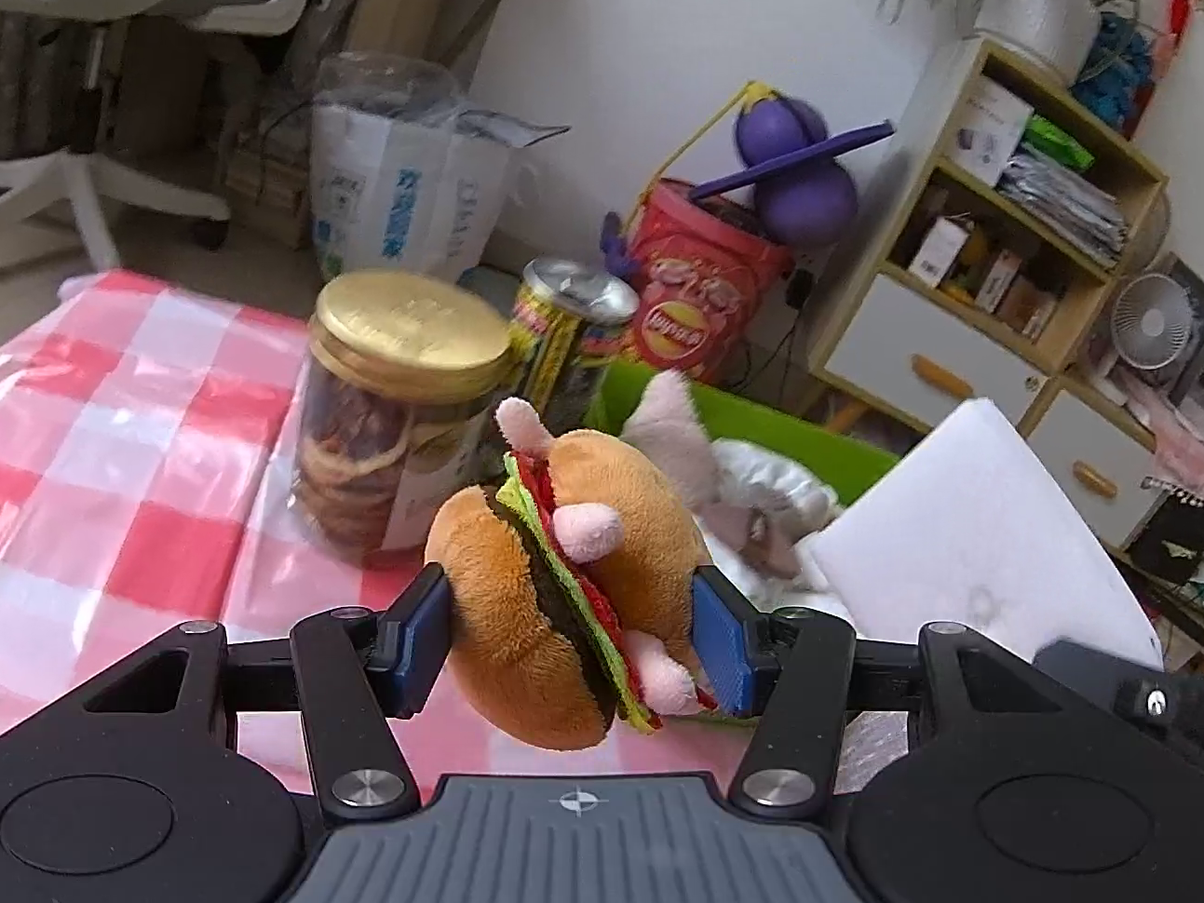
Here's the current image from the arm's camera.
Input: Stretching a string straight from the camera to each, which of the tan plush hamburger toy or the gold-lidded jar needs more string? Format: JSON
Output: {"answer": "the gold-lidded jar"}
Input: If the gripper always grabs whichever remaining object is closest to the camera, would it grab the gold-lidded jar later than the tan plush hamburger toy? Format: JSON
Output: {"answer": "yes"}
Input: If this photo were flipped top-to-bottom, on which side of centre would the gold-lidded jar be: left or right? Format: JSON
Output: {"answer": "left"}
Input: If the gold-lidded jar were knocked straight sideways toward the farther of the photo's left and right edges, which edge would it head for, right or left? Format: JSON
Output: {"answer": "right"}
